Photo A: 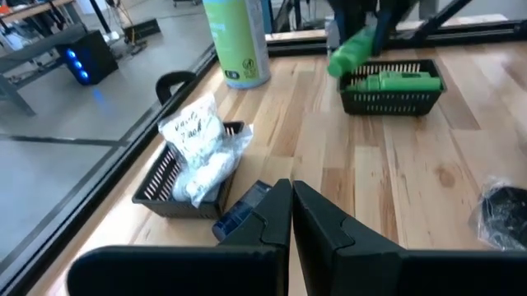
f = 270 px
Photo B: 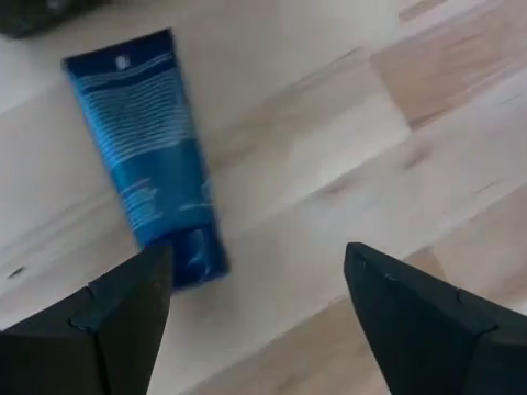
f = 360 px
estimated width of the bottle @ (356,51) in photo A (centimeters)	4
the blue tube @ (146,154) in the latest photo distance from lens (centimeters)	13
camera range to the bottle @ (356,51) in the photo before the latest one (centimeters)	32
